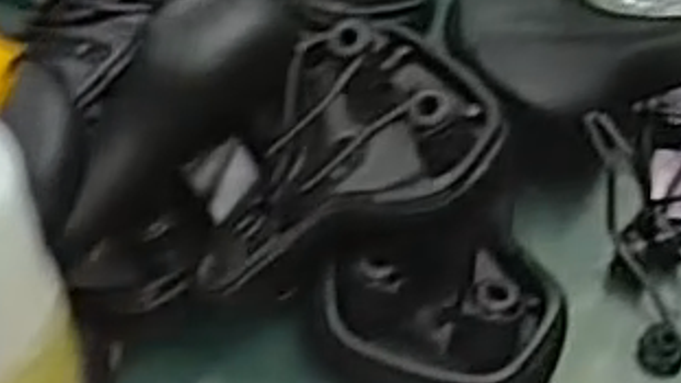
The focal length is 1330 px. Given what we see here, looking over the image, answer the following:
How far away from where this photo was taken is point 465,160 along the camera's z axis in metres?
0.935

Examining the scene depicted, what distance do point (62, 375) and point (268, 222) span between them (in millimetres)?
334

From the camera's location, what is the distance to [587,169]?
1085 millimetres

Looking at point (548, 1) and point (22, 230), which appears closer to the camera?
point (22, 230)

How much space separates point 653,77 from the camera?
112.4cm

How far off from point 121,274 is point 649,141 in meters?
0.468

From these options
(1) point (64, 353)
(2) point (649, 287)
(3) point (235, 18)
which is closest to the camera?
(1) point (64, 353)

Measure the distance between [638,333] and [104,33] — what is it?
1.723ft

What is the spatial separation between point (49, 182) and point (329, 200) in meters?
0.197

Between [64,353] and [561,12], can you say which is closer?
[64,353]

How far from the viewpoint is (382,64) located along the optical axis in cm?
99.4

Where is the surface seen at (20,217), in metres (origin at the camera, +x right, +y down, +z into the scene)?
(-0.136, 0.011, 0.566)

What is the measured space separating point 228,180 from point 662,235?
0.358m

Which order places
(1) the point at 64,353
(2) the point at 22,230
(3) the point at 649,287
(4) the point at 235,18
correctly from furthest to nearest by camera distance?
(3) the point at 649,287 > (4) the point at 235,18 > (1) the point at 64,353 > (2) the point at 22,230

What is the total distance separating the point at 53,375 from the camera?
643 millimetres

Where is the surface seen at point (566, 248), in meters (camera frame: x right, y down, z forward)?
(0.184, 0.047, 1.084)

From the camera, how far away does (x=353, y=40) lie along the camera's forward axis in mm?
960

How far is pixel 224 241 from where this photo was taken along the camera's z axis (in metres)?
0.966

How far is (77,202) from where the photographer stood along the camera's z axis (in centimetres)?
91.9

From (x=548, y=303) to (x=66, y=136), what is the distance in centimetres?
36.2

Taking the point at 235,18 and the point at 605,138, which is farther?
the point at 605,138

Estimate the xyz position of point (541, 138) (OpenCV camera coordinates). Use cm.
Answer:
(16.8, -4.4, 110.9)

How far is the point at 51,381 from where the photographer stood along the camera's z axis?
0.646 metres
